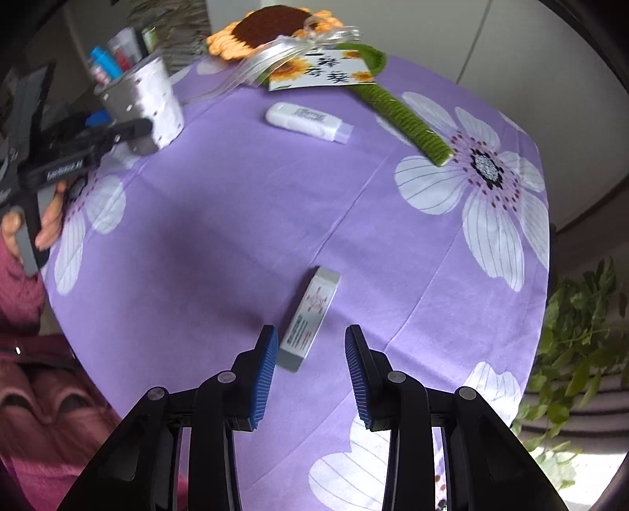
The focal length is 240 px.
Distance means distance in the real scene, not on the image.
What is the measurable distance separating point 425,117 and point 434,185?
0.11 meters

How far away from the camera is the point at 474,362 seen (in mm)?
134

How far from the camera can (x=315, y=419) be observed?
0.406 feet

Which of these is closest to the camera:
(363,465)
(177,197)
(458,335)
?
(363,465)

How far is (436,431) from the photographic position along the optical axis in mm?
118

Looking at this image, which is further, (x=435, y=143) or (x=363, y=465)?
(x=435, y=143)

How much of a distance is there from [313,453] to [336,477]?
0.98 inches

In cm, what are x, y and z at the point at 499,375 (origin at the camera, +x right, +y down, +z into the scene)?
(14.2, 8.1, 12.9)

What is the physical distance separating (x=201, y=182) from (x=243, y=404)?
0.567 feet

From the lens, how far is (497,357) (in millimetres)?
135

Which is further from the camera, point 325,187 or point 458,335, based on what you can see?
point 325,187

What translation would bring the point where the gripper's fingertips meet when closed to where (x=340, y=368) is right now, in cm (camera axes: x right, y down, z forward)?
(1.6, 2.2, 0.5)

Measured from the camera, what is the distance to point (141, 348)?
0.434 feet

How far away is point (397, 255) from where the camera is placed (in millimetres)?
159

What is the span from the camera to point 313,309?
0.14 meters

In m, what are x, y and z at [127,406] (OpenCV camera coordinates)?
(-0.135, 0.101, 0.117)

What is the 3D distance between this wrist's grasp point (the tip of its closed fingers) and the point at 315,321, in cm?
1.2

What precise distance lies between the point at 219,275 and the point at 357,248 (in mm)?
92

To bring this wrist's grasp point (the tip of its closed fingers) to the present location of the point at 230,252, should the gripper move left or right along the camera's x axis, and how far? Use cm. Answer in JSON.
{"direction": "left", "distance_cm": 5.6}

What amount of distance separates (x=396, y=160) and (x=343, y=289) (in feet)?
0.42

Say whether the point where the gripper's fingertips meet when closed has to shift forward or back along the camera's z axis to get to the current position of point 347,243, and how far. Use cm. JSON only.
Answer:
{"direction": "forward", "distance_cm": 3.1}

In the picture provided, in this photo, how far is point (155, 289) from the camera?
0.15m

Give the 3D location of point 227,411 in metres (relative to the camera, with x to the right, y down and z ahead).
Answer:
(-0.026, 0.043, 0.061)

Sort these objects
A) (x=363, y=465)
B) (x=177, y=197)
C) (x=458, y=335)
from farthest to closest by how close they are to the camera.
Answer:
(x=177, y=197), (x=458, y=335), (x=363, y=465)

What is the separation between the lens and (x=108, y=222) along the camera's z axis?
0.534 ft

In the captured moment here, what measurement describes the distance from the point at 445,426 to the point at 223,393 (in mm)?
75

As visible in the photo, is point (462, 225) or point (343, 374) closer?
point (343, 374)
